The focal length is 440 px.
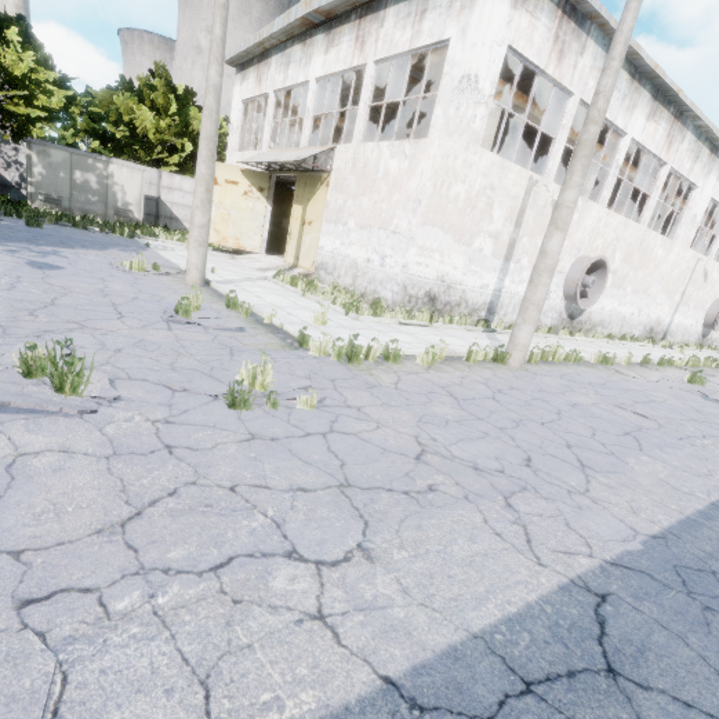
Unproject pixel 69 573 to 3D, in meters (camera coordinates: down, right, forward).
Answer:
(1.16, -1.57, 2.29)

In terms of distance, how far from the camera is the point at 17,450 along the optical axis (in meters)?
3.24

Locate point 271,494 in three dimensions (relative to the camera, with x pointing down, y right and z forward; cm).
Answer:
(107, -70, 341)

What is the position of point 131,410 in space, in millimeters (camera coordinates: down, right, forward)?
(510, -2242, 4261)

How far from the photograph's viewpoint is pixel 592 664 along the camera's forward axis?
248 centimetres

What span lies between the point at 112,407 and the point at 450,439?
3.72 m

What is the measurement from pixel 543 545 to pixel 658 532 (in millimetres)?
1537

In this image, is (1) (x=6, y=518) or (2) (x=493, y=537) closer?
(1) (x=6, y=518)

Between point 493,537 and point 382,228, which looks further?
point 382,228

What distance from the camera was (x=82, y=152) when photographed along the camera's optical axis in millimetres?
23460

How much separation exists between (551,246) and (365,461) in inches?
305

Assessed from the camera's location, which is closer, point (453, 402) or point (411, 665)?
point (411, 665)

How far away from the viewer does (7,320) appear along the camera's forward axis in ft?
19.7

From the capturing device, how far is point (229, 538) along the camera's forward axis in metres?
2.82

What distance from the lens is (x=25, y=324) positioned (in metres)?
6.01

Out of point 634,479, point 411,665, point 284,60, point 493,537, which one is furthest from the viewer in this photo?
point 284,60

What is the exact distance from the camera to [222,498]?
3.22m

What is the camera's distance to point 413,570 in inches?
115

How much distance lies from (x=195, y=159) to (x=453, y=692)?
1346 inches

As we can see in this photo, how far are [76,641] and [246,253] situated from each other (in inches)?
958

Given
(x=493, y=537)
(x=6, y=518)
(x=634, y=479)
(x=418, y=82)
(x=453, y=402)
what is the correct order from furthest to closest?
1. (x=418, y=82)
2. (x=453, y=402)
3. (x=634, y=479)
4. (x=493, y=537)
5. (x=6, y=518)

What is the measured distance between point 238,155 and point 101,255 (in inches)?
580

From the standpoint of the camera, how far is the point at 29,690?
1.66 meters
